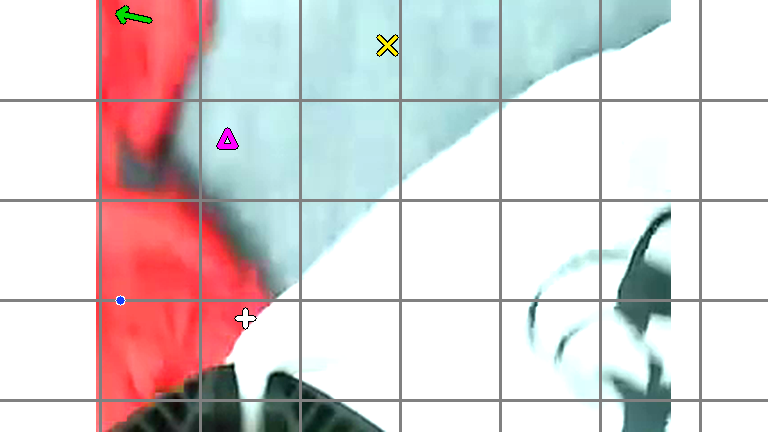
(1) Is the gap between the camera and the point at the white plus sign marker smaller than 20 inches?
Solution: Yes.
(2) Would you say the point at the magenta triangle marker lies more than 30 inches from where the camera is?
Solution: No.
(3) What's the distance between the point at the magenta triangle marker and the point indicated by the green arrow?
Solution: approx 2.9 inches
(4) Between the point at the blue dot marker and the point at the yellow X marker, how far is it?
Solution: Around 5.9 inches, point to point.
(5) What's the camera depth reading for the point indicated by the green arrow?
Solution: The camera is 13.7 inches from the point indicated by the green arrow.
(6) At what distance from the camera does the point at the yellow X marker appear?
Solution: Depth: 13.4 inches.
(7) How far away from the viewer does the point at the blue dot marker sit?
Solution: 12.3 inches.
